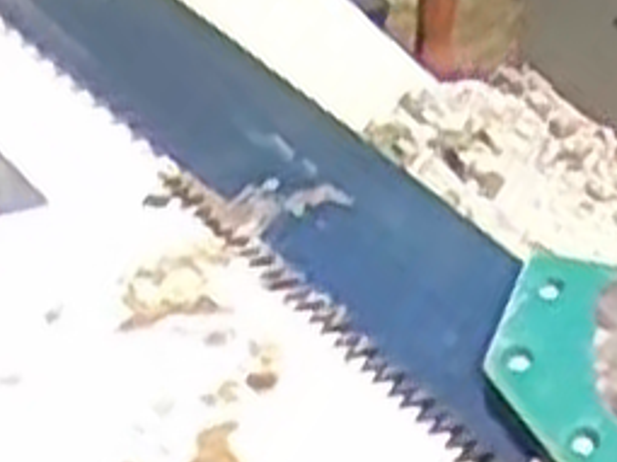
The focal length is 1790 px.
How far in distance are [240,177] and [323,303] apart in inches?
3.05

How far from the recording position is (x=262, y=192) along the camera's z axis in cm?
66.5

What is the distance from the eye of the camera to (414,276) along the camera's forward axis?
618 millimetres

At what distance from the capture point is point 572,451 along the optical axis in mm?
544

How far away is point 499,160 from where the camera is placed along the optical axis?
0.682 m

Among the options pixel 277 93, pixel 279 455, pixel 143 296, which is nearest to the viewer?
pixel 279 455

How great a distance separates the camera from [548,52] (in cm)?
70.0

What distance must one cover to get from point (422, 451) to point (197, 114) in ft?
0.611

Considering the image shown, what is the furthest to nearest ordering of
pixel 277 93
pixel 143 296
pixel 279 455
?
pixel 277 93
pixel 143 296
pixel 279 455

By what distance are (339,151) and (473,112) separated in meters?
0.062

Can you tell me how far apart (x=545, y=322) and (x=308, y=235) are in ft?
0.346

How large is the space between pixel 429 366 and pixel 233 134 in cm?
14.1

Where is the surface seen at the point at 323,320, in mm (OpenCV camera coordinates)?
(5, 30, 611)

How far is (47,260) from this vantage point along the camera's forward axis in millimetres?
654

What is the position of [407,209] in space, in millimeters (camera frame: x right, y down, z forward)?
(36, -8, 653)

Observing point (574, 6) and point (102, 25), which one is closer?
point (574, 6)

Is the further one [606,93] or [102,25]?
[102,25]

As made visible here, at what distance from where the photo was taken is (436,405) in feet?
1.911

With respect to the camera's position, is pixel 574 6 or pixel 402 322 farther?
pixel 574 6

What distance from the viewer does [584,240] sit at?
2.129 feet

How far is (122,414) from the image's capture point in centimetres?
59.1

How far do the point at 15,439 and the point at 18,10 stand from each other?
9.73 inches

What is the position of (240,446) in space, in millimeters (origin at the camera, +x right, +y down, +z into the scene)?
(-22, 69, 580)
